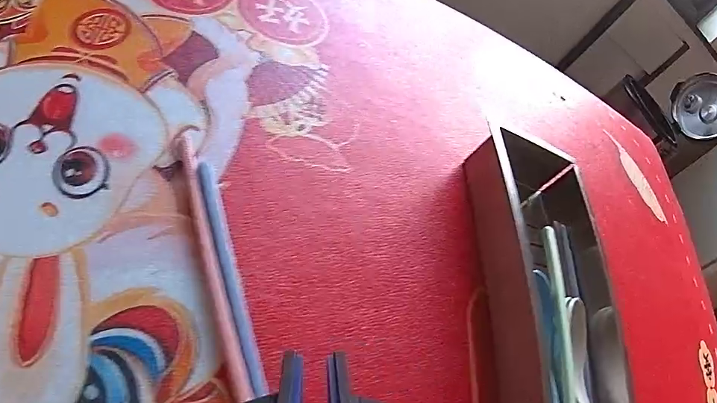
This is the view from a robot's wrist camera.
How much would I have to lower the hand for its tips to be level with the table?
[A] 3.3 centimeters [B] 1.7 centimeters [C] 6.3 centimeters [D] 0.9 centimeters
[C] 6.3 centimeters

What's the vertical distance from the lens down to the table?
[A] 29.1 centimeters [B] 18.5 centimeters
[B] 18.5 centimeters

